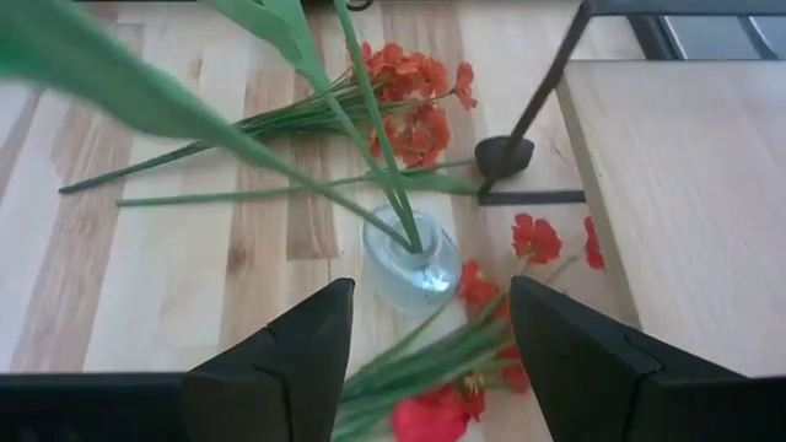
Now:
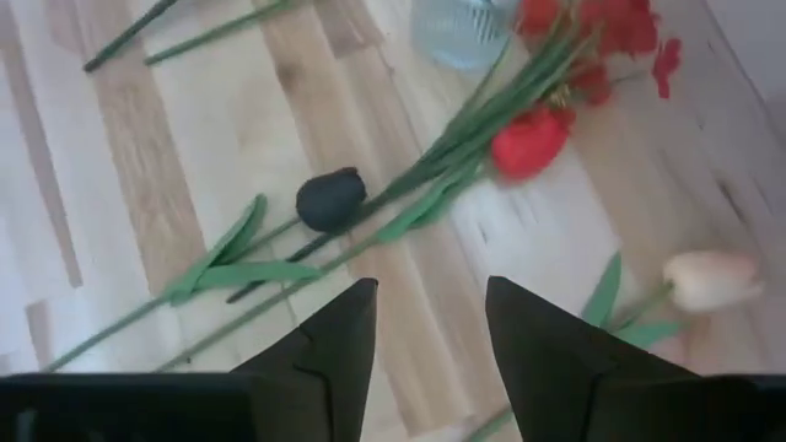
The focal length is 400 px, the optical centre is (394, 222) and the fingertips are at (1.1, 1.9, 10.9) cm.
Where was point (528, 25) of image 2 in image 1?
[468, 294]
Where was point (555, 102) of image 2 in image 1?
[468, 386]
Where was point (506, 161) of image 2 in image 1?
[402, 436]
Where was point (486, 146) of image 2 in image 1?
[391, 407]
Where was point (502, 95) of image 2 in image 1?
[425, 356]
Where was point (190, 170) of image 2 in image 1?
[101, 318]
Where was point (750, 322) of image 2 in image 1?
out of view
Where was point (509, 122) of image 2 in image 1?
[415, 396]
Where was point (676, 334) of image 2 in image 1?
out of view
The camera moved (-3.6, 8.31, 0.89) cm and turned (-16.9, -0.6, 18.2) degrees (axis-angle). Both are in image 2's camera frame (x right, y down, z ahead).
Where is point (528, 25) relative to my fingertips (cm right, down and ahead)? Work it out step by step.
In image 1: (468, 294)
Lens distortion: small
Without the rotation = (468, 294) rotated by (16.9, 0.6, -18.2) degrees = (472, 150)
Disparity in y = 150 − 25 = 125 px
Pixels from centre = 150 − 222 = -72 px
Depth = (focal length × move down − pixels from centre × move ahead) / disparity = (400 × 8.31 − (-72) × 0.89) / 125 = (3324 − (-64.08)) / 125 = 3388.08 / 125 = 27.1 cm
Right of the camera ≈ 9.2 cm
Down from the camera ≈ -13.6 cm
Offset = (right, down, depth) − fingertips = (9.2, -13.6, 27.1) − (1.1, 1.9, 10.9) = (8.1, -15.5, 16.2) cm
Would closing now pinch that exact spot? no
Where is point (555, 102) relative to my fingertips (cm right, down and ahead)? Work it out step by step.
In image 1: (468, 386)
Lens distortion: small
Without the rotation = (468, 386) rotated by (16.9, 0.6, -18.2) degrees = (494, 233)
Disparity in y = 233 − 102 = 131 px
Pixels from centre = 233 − 222 = 11 px
Depth = (focal length × move down − pixels from centre × move ahead) / disparity = (400 × 8.31 − 11 × 0.89) / 131 = (3324 − 9.79) / 131 = 3314.21 / 131 = 25.3 cm
Right of the camera ≈ 10.3 cm
Down from the camera ≈ -7.7 cm
Offset = (right, down, depth) − fingertips = (10.3, -7.7, 25.3) − (1.1, 1.9, 10.9) = (9.2, -9.6, 14.4) cm
Would closing now pinch that exact spot? no
